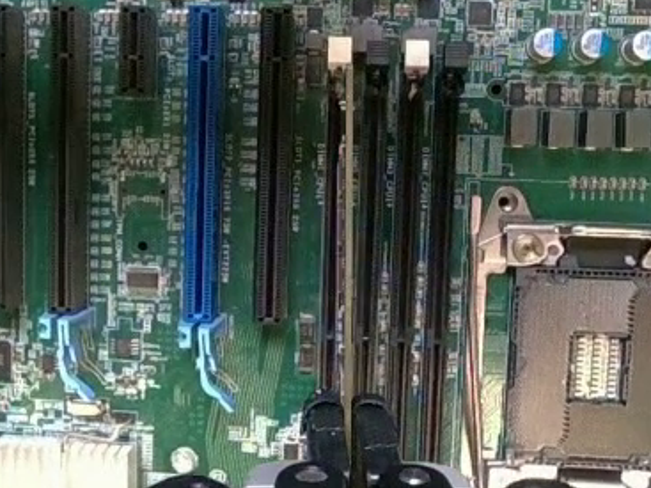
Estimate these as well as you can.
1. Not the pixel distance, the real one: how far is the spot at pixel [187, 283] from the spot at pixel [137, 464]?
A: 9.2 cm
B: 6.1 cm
B
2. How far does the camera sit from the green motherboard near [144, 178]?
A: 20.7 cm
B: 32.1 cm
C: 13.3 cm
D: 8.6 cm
A
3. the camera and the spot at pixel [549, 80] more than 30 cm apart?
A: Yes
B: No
B
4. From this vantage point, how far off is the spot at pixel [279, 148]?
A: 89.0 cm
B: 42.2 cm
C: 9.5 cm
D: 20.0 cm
D
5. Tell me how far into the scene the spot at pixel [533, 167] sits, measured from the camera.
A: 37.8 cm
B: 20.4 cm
B
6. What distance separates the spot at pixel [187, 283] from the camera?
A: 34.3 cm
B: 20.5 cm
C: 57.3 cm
B
